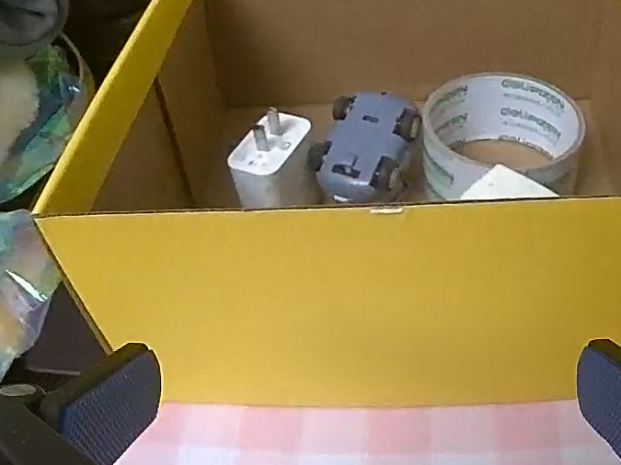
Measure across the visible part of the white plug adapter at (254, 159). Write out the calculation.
True size ≈ 3.8 cm
Opposite edges: (226, 162), (306, 156)
Apparent size = √((306 − 226)² + (162 − 156)²) = 80 px
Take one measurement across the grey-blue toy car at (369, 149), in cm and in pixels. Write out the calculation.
True size ≈ 4.5 cm
Opposite edges: (322, 141), (412, 158)
Apparent size = √((412 − 322)² + (158 − 141)²) = 92 px
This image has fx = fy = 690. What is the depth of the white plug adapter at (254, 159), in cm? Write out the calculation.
Depth = focal length × true size / apparent size = 690 × 3.8 / 80 = 32.8 cm
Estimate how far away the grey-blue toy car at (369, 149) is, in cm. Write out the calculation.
Depth = focal length × true size / apparent size = 690 × 4.5 / 92 = 33.8 cm
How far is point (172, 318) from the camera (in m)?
0.233
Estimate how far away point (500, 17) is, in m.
0.381
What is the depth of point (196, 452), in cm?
26.5
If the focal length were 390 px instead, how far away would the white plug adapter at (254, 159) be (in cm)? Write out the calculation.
Depth = focal length × true size / apparent size = 390 × 3.8 / 80 = 18.5 cm
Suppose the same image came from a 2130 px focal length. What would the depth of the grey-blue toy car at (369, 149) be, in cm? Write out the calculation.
Depth = focal length × true size / apparent size = 2130 × 4.5 / 92 = 104.2 cm
